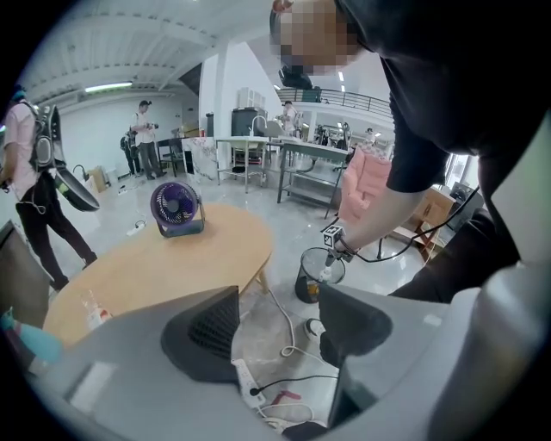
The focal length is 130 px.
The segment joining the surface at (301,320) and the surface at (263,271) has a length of 1 ft.
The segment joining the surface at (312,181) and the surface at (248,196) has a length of 3 ft.
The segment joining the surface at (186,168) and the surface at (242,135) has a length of 4 ft.
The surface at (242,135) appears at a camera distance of 7 ft.
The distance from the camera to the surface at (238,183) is 7 ft.
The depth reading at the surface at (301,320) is 2 ft.
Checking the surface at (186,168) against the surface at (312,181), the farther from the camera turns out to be the surface at (186,168).
